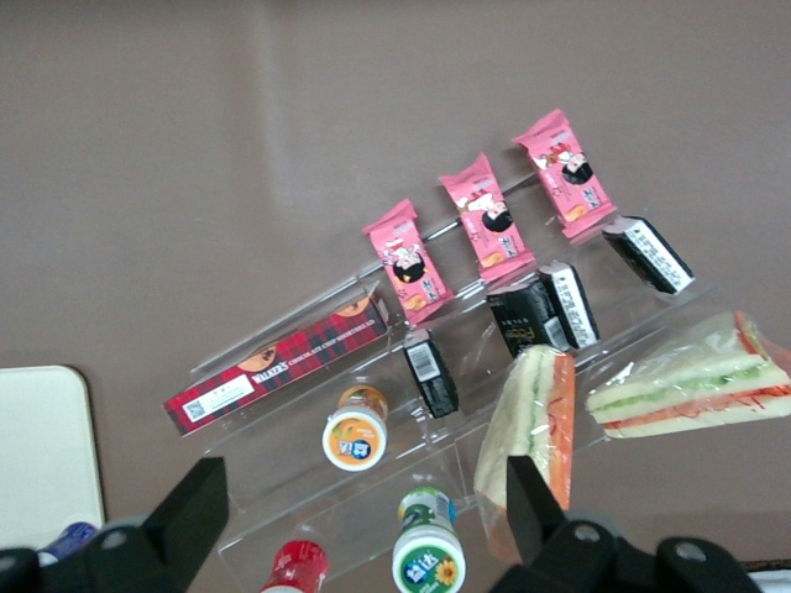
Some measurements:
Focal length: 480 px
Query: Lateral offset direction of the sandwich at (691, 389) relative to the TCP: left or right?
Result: Right for the sandwich at (691, 389).
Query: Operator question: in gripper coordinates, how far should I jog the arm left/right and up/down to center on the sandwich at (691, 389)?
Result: Go 223 mm to the right and 40 mm down.
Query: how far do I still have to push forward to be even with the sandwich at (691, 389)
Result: Something like 191 mm.
